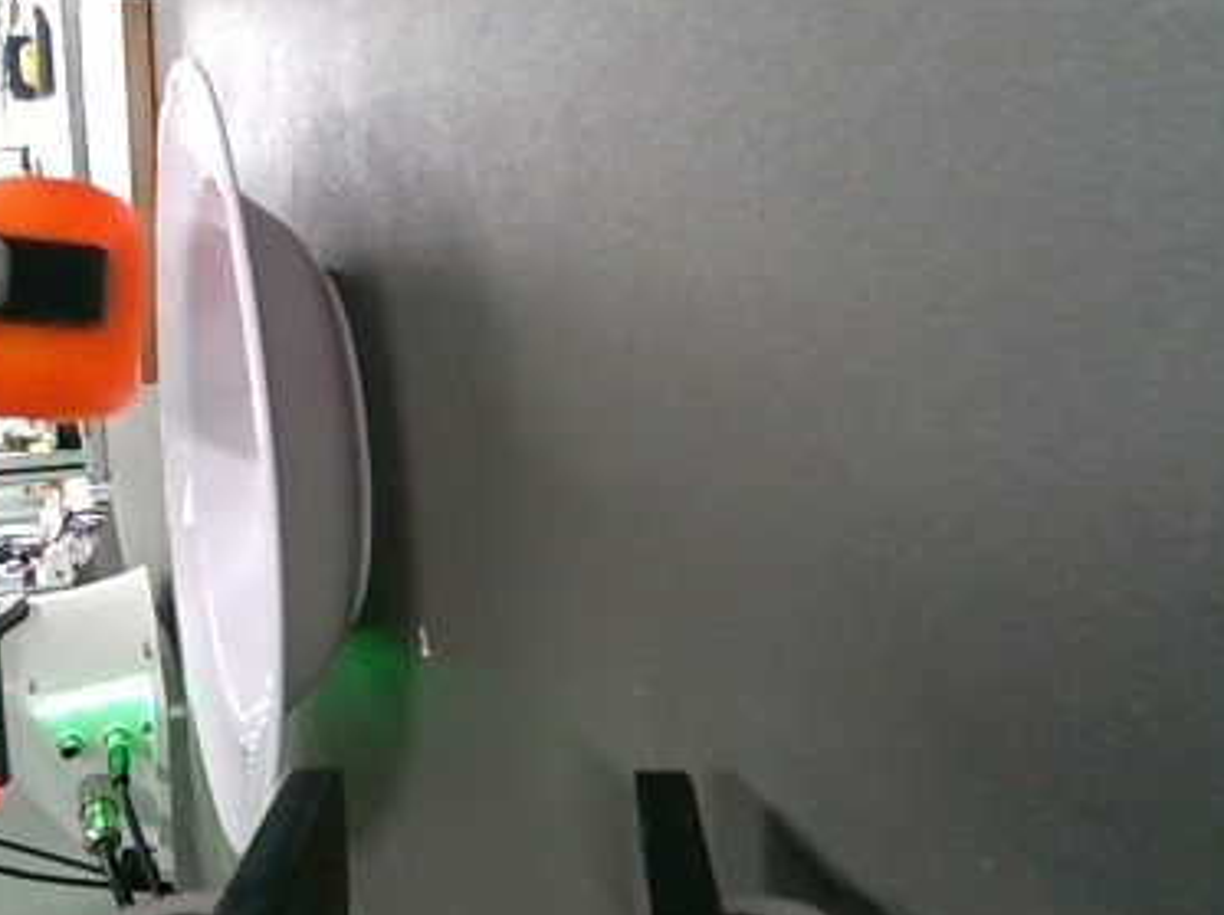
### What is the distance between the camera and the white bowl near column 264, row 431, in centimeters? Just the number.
25.6

